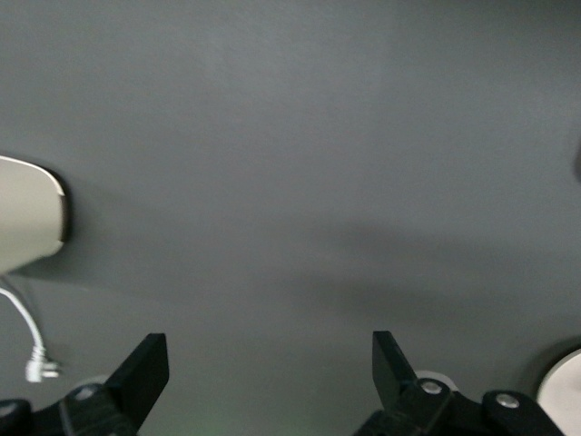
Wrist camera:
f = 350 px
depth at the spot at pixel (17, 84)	18.5 in
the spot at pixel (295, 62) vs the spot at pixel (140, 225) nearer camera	the spot at pixel (295, 62)
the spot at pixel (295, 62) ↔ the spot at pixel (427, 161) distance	8.1 in
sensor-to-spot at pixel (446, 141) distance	17.3 in
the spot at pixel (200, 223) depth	19.5 in
